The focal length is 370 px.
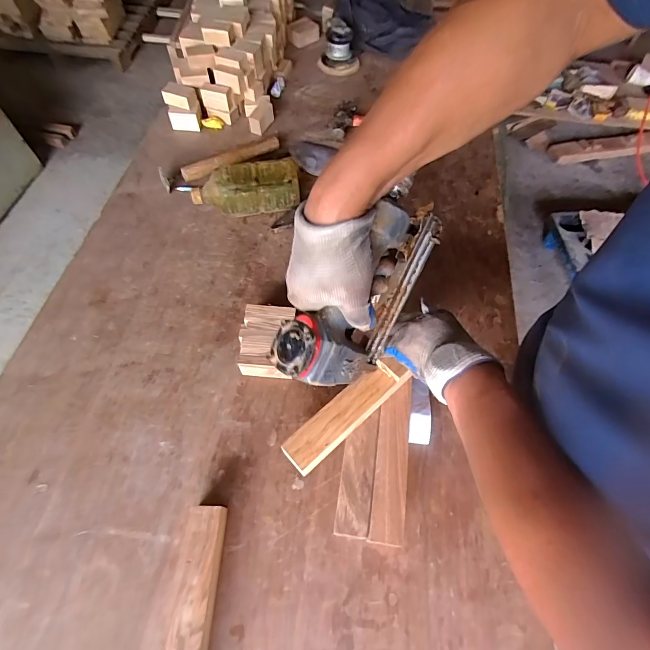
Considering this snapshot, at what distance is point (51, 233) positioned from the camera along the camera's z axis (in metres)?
1.660

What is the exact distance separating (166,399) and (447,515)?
444 mm

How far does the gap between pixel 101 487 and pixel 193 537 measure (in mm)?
163

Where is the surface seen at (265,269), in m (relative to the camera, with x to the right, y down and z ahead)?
(-0.112, -0.103, 0.708)

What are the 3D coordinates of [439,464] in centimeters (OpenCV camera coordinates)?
(16.8, 20.6, 52.7)

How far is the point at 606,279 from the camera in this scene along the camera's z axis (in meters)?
0.263

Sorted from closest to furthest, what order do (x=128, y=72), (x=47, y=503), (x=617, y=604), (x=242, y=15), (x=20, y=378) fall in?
(x=617, y=604) → (x=47, y=503) → (x=20, y=378) → (x=242, y=15) → (x=128, y=72)

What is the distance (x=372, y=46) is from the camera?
41.65 inches

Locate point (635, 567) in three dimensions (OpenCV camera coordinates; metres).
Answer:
(0.179, 0.140, 0.202)

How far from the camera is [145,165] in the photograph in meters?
0.815

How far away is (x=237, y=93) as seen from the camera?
0.886 m

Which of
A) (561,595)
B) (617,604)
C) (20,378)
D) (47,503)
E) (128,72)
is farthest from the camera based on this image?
(128,72)

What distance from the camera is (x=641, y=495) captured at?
0.670 feet

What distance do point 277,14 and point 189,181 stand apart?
58.4 cm

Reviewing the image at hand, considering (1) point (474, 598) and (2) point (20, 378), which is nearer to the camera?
(1) point (474, 598)

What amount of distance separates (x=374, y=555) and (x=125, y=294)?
0.585m

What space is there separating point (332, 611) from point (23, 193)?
2075 mm

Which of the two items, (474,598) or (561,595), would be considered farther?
(474,598)

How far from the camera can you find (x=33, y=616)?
42.7 cm

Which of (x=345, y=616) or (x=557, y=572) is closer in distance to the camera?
(x=557, y=572)

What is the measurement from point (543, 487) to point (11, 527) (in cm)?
62.0

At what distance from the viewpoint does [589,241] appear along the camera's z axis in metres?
1.526

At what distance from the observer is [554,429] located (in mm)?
300
